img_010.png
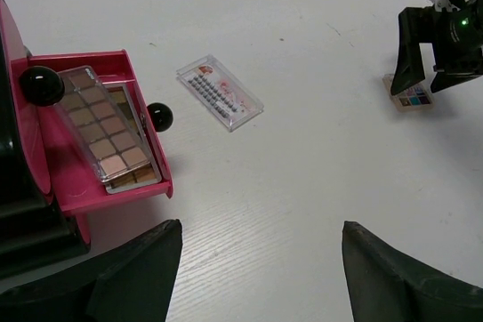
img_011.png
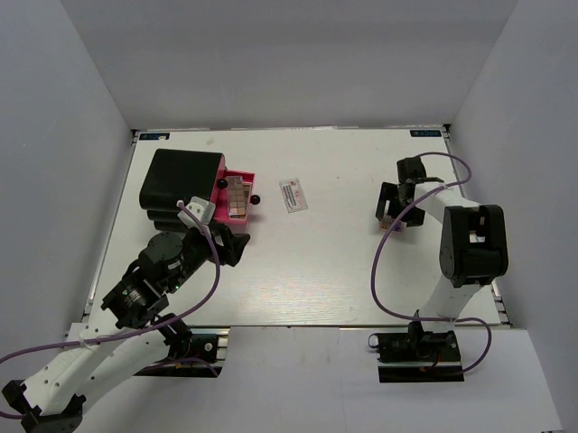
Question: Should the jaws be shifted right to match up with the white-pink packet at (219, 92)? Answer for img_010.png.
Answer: No.

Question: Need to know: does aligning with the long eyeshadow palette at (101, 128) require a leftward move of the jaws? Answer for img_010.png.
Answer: Yes.

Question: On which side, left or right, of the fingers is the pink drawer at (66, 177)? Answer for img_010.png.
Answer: Left.

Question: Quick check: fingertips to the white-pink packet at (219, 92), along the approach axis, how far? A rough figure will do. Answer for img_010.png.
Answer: 0.34 meters.

